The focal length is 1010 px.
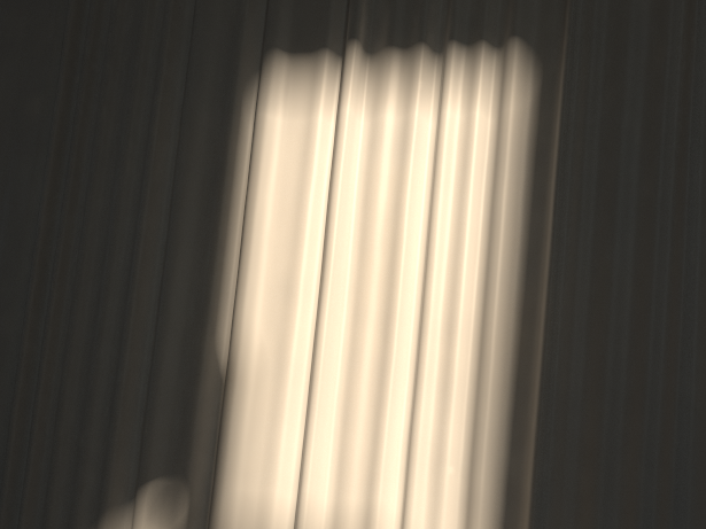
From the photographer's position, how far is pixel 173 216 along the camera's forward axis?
680cm

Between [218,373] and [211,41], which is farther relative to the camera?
[211,41]

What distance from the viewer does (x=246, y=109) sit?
6.93 m

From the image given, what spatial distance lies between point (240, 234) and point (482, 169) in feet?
5.35

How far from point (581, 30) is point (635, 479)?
8.93 ft

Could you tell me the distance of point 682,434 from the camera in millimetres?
5518

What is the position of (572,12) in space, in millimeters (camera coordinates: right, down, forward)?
(1301, -1478, 6330)

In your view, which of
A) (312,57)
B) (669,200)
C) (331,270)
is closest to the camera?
(669,200)

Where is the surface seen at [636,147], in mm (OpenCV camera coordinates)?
(1646, -665, 6074)

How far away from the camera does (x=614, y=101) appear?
6173 mm

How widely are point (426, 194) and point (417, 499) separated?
1902 millimetres

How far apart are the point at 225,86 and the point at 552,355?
113 inches

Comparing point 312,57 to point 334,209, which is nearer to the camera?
point 334,209

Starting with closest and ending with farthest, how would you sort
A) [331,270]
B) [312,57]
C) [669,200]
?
[669,200], [331,270], [312,57]

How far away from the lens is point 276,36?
6930 mm

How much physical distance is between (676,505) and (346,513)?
6.21 feet

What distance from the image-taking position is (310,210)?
21.5ft

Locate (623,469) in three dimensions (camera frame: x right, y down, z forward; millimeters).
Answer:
(1516, 1143, 5568)

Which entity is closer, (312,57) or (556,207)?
(556,207)

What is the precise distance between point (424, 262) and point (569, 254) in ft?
2.89

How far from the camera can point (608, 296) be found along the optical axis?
5825mm

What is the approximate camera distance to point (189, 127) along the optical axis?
6.95 meters

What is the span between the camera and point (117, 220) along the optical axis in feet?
22.8
